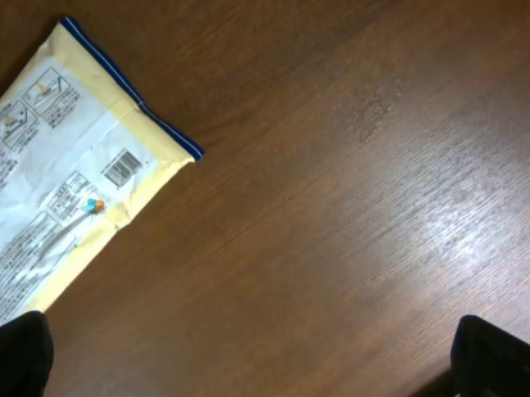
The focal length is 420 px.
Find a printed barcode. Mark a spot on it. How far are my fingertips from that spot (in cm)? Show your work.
Where the fingertips would meet: at (249, 336), depth ≈ 9.5 cm
Printed barcode: at (123, 167), depth ≈ 30.3 cm
Forward = object depth - fingertip depth = 30.3 - 9.5 = 20.8 cm
Right of the fingertips ≈ -9.2 cm
Down from the fingertips ≈ -4.6 cm
Distance = sqrt(forward^2 + right^2 + down^2) = sqrt(20.8^2 + (-9.2)^2 + (-4.6)^2) = 23.2 cm
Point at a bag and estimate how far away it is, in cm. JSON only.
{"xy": [69, 154], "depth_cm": 29.8}
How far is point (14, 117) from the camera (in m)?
0.29
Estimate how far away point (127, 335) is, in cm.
36.3
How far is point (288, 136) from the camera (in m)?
0.34
